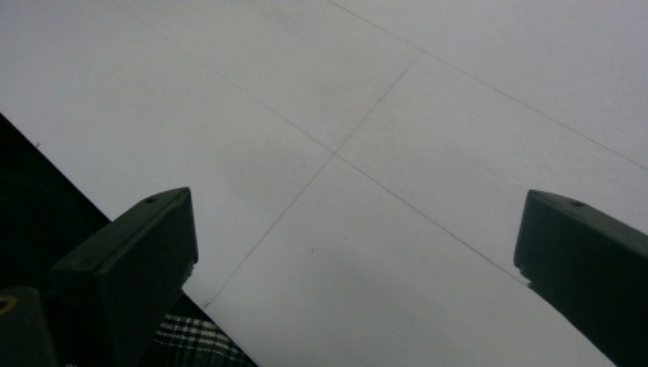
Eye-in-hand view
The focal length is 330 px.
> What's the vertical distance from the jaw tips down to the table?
I'd estimate 2.7 inches.
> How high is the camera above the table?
The camera is at 6.9 inches.
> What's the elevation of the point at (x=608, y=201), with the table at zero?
Its height is 0.0 inches.
